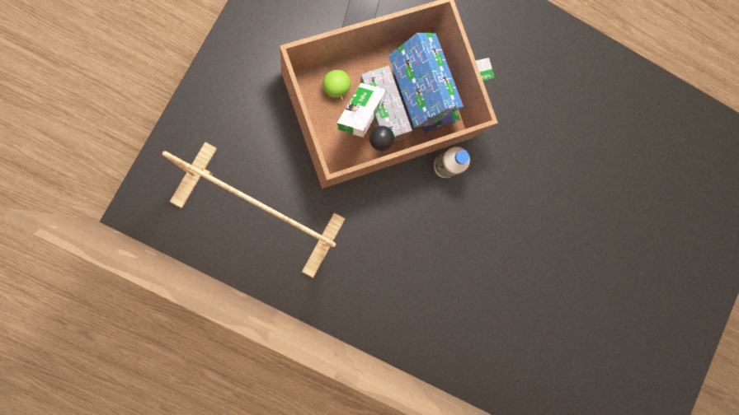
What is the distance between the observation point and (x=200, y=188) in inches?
48.79

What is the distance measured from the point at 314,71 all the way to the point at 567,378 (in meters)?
0.99

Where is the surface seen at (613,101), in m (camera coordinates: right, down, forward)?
(0.646, -0.281, 1.412)

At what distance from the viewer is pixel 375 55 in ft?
4.34

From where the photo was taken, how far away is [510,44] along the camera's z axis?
4.530ft

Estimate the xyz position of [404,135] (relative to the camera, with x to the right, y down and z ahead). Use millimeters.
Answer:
(82, -169, 1250)

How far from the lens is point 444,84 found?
116.4 cm

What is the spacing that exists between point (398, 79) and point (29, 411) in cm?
161.3

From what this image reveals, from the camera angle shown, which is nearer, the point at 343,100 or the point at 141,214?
the point at 141,214

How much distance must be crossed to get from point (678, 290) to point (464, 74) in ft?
2.65

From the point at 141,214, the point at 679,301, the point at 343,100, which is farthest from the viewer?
the point at 679,301

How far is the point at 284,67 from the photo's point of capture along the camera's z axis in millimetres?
1181

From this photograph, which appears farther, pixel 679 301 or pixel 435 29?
pixel 679 301

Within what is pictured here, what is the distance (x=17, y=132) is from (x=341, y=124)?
1319mm

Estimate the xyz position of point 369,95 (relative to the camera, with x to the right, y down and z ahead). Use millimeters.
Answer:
(-1, -250, 1182)

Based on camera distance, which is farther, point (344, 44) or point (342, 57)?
point (342, 57)

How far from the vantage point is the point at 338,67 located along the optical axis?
51.41 inches

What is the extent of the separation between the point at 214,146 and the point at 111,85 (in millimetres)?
861

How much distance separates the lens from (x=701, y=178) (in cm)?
143.4

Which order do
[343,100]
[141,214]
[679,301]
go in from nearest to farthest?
[141,214]
[343,100]
[679,301]

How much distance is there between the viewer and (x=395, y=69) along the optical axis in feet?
4.02

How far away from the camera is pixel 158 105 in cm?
187.9

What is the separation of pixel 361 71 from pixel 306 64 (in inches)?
5.45
